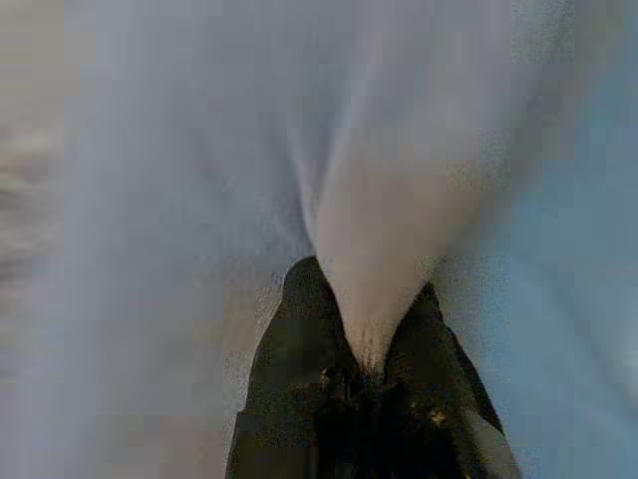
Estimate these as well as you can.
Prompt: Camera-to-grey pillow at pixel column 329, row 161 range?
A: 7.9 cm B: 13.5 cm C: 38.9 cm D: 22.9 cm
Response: A

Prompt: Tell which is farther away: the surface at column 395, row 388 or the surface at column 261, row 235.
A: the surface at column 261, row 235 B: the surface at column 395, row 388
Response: A

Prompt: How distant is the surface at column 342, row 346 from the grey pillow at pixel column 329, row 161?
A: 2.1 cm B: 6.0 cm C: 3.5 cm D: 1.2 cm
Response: C

